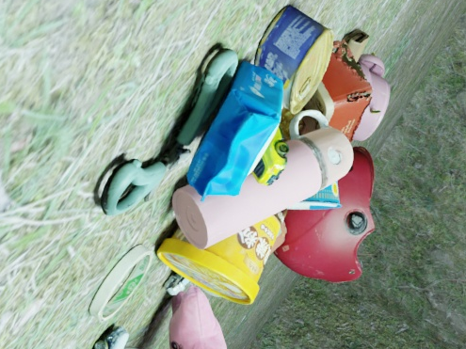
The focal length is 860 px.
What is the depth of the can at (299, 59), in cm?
87.1
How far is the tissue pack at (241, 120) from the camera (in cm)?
76.3
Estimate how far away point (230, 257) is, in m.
1.083
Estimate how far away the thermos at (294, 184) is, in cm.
90.1
